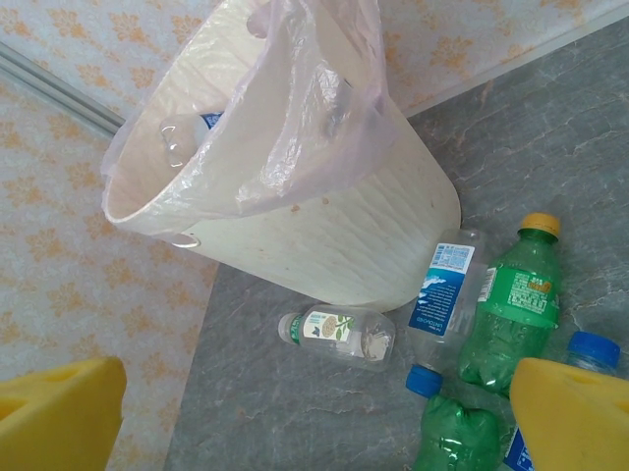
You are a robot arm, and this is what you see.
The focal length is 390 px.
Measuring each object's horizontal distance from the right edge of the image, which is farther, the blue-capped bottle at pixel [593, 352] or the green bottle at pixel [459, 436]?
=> The green bottle
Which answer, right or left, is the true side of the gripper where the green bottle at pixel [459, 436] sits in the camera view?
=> Right
